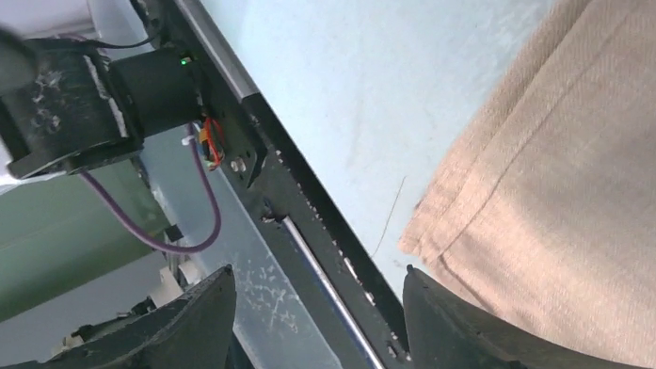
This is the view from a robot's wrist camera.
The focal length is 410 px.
1. which way to nudge the arm for the cloth at [562, 230], left or right
Answer in a sentence.
For alignment with the cloth at [562, 230], the direction of travel is right.
2. The cloth at [562, 230] is how far from the camera? Answer in a sentence.
The cloth at [562, 230] is at a depth of 0.145 metres.
